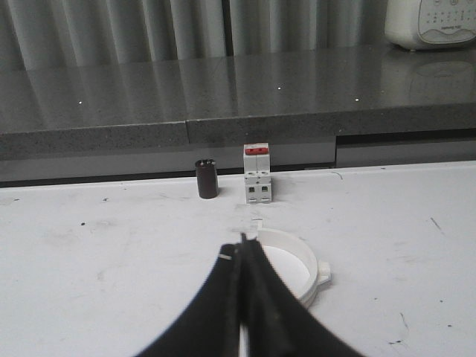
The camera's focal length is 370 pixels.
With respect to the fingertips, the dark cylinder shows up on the left side of the frame.
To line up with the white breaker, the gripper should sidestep right.
